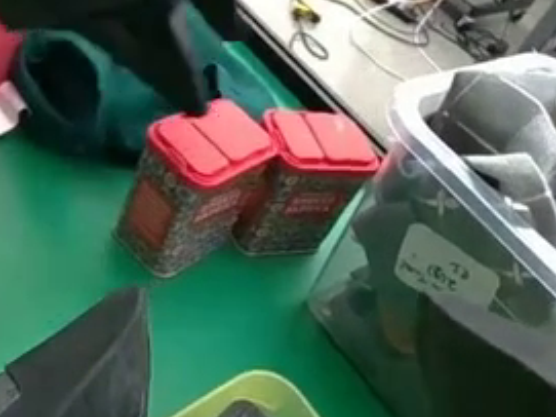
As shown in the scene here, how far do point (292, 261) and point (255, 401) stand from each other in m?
0.16

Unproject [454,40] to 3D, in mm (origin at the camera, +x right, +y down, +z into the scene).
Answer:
(779, -750, 3021)

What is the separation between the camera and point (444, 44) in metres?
2.95

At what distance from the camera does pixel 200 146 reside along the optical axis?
33.8cm

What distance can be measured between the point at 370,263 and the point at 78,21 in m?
0.20

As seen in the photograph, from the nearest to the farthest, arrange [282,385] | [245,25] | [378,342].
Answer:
1. [282,385]
2. [378,342]
3. [245,25]

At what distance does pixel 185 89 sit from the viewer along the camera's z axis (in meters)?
0.28

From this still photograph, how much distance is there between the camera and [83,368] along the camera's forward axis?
0.245ft

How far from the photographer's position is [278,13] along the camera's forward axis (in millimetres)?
2540

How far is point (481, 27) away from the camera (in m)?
3.19

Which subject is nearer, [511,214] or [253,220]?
[511,214]

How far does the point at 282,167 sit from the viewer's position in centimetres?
36.7

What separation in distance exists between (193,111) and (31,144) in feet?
0.53

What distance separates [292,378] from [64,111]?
203 millimetres

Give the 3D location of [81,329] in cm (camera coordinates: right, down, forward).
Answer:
(-2.6, 1.6, 8.7)

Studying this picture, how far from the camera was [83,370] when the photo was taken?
0.07 meters

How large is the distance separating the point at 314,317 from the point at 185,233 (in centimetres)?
10.3

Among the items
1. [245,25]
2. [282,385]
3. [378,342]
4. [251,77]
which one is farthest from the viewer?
[245,25]

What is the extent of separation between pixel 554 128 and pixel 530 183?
41 mm

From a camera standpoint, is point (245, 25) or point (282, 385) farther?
point (245, 25)

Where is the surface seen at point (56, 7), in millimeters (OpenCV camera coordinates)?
(-71, -65, 208)

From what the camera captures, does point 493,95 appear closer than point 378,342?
Yes

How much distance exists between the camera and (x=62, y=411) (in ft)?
0.21
